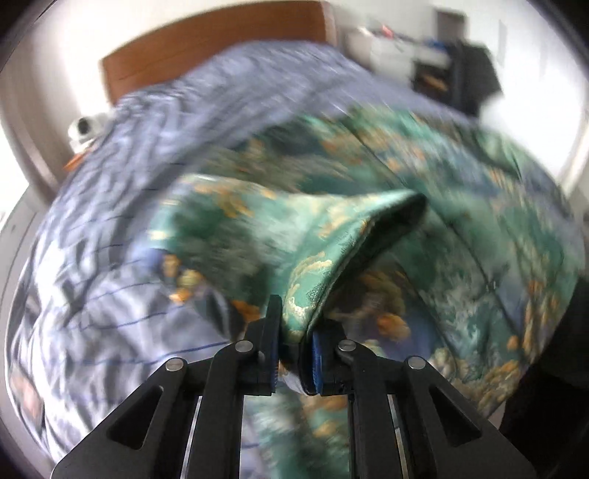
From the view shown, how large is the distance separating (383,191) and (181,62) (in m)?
1.772

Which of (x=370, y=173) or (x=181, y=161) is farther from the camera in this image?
(x=181, y=161)

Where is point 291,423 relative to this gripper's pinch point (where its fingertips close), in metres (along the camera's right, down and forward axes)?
(-0.002, 0.105, 0.007)

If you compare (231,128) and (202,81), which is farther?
(202,81)

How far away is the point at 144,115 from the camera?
2.923 ft

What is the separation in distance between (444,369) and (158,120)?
113.1cm

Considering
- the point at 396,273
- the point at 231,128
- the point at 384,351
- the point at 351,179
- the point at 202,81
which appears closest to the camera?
the point at 384,351

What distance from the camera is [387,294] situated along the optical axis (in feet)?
0.663

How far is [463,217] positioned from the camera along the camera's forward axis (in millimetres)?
245

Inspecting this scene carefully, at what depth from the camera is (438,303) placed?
0.626 feet

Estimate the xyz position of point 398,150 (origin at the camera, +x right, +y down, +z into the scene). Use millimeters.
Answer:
(196, -175, 371)

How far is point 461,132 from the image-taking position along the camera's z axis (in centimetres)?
39.5

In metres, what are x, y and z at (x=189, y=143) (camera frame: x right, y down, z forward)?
(-0.244, -0.233, 0.458)

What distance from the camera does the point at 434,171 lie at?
32.0 cm

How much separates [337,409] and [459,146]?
1.724ft

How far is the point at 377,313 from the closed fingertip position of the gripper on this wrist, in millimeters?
100

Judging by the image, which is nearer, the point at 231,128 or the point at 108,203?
the point at 108,203

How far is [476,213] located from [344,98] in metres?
0.591

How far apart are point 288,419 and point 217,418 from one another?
0.134m

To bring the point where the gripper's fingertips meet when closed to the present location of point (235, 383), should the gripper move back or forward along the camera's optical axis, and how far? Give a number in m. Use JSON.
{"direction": "back", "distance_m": 0.073}

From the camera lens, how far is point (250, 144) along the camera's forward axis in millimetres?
392

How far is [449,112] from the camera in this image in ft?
1.768

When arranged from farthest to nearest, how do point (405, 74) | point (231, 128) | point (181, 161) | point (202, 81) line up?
1. point (405, 74)
2. point (202, 81)
3. point (231, 128)
4. point (181, 161)

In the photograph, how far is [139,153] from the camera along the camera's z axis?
21.42 inches

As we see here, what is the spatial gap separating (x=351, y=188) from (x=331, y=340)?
0.863 feet

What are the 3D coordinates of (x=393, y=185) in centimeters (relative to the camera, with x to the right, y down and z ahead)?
(14.7, -8.5, 30.7)

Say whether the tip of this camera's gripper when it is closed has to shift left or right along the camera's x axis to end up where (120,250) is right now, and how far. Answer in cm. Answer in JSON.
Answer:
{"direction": "left", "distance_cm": 29.7}
